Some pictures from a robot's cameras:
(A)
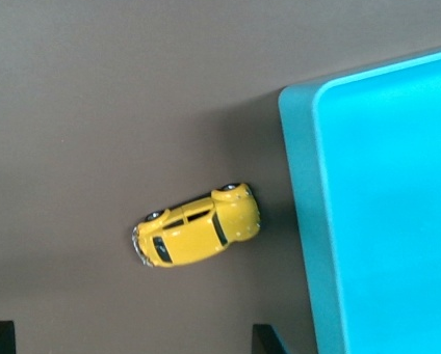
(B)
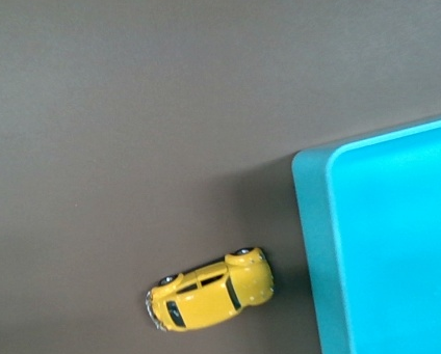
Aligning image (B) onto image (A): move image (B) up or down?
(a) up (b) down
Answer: a
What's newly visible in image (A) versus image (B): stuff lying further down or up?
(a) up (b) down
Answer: b
